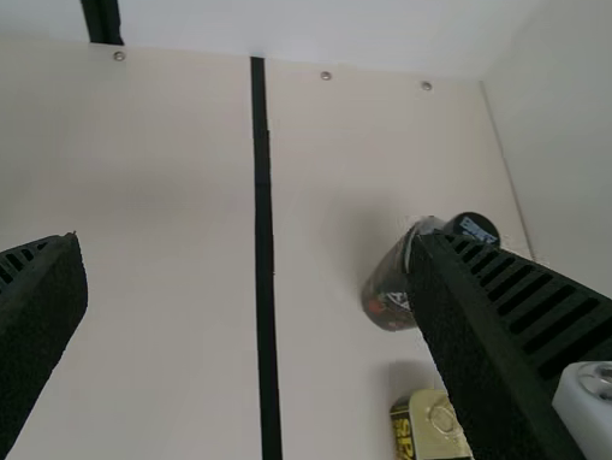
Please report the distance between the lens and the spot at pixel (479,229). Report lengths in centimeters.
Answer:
34.8 centimeters
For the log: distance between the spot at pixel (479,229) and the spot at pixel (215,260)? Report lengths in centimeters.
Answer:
24.7 centimeters
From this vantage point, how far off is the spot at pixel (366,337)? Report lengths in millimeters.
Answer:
467 millimeters
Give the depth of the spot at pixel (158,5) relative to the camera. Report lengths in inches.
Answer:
20.2 inches
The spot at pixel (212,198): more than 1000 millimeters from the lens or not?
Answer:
no
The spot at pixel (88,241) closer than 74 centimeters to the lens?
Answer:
yes
